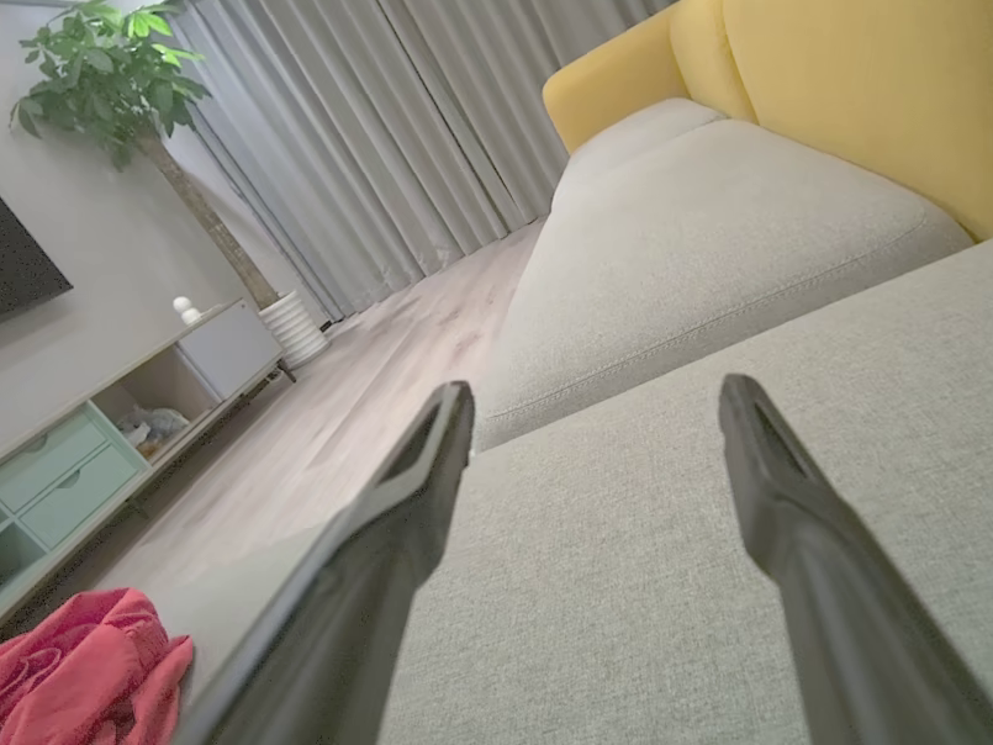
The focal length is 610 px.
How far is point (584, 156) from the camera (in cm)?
221.0
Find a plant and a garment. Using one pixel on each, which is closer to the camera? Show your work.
Plant: at (112, 95), depth ≈ 271.4 cm
Garment: at (74, 685), depth ≈ 33.3 cm
Compare the depths: 33.3 < 271.4
Closer to the camera: garment
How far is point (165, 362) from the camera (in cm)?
249.2
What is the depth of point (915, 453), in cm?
27.3
